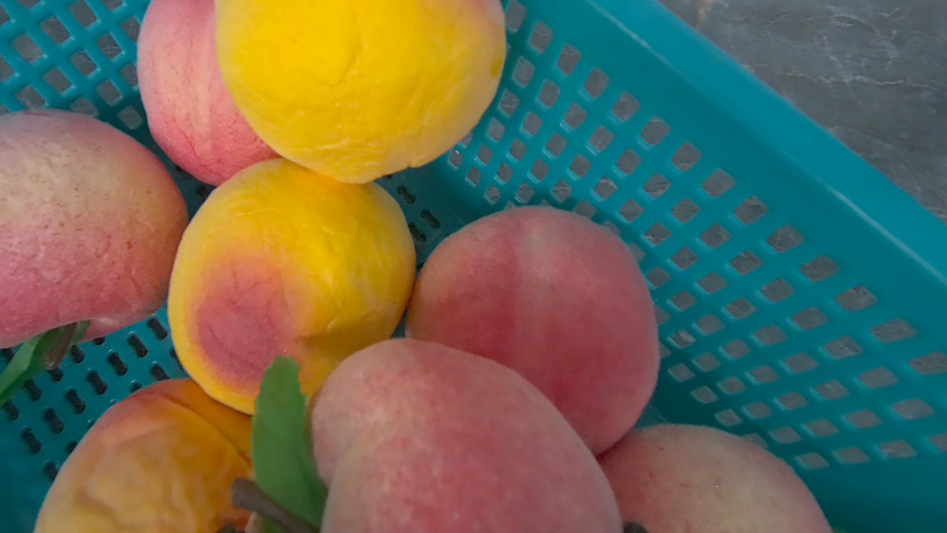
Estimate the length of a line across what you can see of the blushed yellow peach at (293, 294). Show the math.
Actual size ≈ 6.6 cm
Edge pixels: (175, 261), (398, 323)
Size in pixels = √((398 − 175)² + (323 − 261)²) = 231 px
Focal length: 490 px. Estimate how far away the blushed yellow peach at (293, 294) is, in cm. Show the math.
Depth = focal length × actual size / size in pixels = 490 × 6.6 / 231 = 14.0 cm
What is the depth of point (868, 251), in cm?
11.7
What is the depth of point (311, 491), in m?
0.087
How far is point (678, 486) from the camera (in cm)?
12.6
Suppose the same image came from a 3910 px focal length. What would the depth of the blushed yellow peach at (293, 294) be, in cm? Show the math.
Depth = focal length × actual size / size in pixels = 3910 × 6.6 / 231 = 111.7 cm
